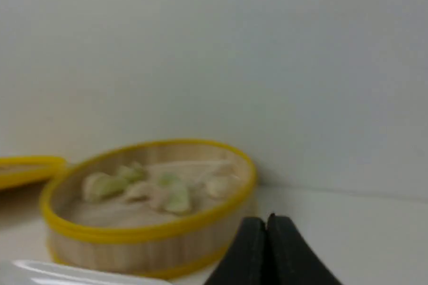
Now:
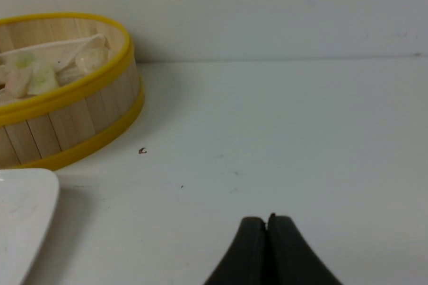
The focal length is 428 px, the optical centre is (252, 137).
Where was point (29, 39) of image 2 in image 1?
[171, 157]
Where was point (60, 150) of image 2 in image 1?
[182, 263]
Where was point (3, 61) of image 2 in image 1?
[148, 174]
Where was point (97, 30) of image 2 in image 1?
[226, 156]
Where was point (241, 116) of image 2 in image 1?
[343, 257]
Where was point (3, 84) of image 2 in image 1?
[146, 197]
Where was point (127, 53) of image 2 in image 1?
[251, 186]
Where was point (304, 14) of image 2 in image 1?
[413, 164]
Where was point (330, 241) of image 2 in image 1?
out of view
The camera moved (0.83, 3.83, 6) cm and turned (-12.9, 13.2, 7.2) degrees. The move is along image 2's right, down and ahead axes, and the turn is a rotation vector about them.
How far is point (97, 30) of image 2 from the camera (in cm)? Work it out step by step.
Match in image 1: (226, 156)
Lens distortion: small
Without the rotation = (226, 156) rotated by (12.9, -13.2, -7.2) degrees = (119, 67)
Shift in y = 67 - 30 = 37 px
Pixels from centre = 67 - 137 = -70 px
Depth = (focal length * move down - pixels from centre * move ahead) / shift = (428 * 3.83 - (-70) * 6) / 37 = (1639.24 - (-420)) / 37 = 2059.24 / 37 = 55.7 cm
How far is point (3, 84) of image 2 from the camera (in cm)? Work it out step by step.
Match in image 1: (146, 197)
Lens distortion: small
Without the rotation = (146, 197) rotated by (12.9, -13.2, -7.2) degrees = (38, 121)
Shift in y = 121 - 84 = 37 px
Pixels from centre = 121 - 137 = -16 px
Depth = (focal length * move down - pixels from centre * move ahead) / shift = (428 * 3.83 - (-16) * 6) / 37 = (1639.24 - (-96)) / 37 = 1735.24 / 37 = 46.9 cm
